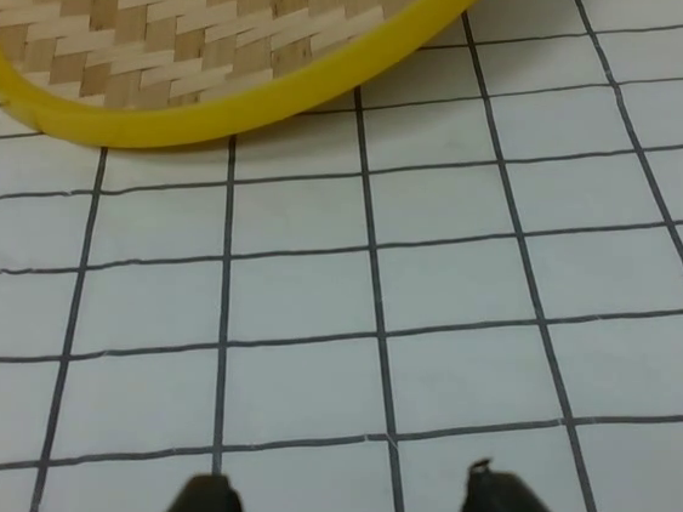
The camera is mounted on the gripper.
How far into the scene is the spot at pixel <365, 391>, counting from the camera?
31.4 centimeters

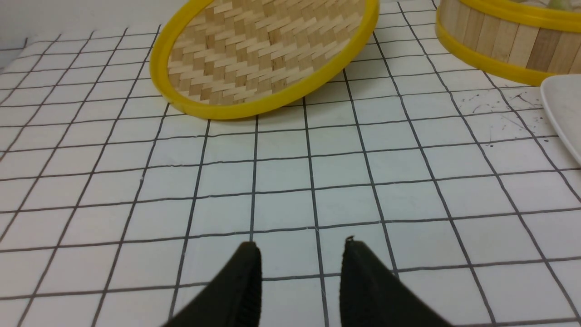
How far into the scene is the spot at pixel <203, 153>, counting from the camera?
37.4 centimeters

